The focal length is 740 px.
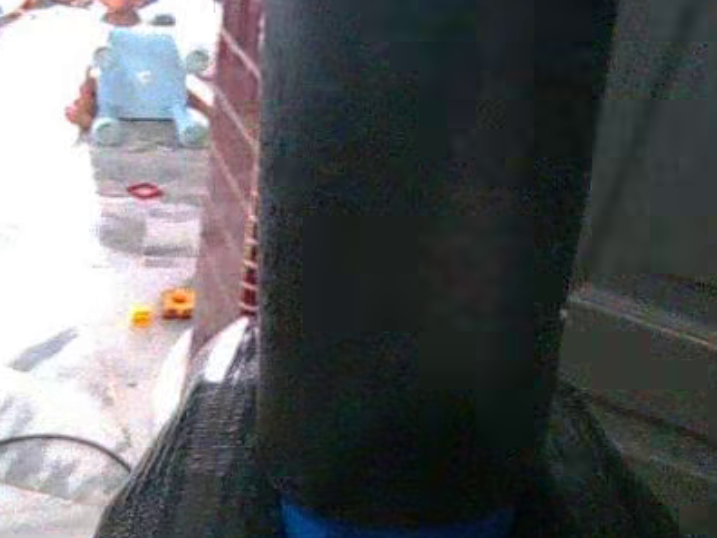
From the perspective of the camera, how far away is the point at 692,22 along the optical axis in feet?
1.40

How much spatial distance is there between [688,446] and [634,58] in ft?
0.92

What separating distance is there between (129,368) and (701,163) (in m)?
1.02

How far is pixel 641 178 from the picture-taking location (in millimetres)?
473

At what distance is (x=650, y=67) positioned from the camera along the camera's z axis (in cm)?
44.3

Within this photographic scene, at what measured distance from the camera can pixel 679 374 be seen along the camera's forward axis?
1.712ft

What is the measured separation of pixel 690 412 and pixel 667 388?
0.02 meters

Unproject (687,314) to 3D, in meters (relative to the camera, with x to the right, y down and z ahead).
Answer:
(0.216, 0.031, 0.502)

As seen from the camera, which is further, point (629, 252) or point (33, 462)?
point (33, 462)

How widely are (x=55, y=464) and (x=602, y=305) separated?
2.782 ft

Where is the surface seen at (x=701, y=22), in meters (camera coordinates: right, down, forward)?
(0.188, -0.136, 0.426)

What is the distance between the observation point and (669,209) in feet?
1.56

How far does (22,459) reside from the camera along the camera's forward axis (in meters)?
1.04

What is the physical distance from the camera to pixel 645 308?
1.672 feet

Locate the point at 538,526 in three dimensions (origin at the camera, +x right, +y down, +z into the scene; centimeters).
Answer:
(1.5, 2.2, 6.3)

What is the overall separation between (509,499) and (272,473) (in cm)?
2.0

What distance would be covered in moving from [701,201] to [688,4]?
117 millimetres

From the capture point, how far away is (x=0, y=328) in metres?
1.28

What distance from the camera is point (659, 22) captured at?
0.43 meters
